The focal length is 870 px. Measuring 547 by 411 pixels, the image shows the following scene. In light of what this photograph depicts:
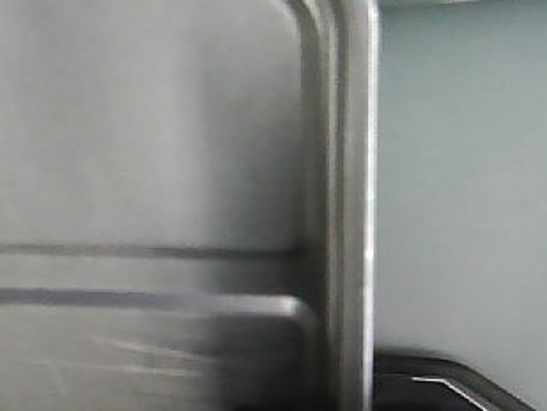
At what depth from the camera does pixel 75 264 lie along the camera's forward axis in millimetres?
128

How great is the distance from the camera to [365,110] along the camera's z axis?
11.9cm

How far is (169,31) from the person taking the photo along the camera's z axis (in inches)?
4.66

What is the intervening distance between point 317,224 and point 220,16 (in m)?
0.032

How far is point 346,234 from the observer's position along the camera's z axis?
0.404 feet

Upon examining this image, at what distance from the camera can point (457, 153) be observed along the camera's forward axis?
0.939 m

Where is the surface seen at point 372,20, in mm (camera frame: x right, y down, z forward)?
(13, -25, 118)

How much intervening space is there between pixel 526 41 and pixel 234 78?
85.7cm

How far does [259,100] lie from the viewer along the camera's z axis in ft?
0.395

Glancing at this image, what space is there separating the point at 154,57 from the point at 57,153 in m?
0.019

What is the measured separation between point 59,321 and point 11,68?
0.037 meters

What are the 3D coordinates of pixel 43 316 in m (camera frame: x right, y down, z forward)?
(-0.034, 0.016, 0.132)

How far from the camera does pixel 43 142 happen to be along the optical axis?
124 mm

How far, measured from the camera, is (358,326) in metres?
0.123

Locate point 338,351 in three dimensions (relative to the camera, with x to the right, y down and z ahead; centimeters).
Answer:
(0.9, 2.1, 12.4)

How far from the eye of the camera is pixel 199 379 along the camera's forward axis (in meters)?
0.130

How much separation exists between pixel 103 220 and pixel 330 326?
0.116 ft
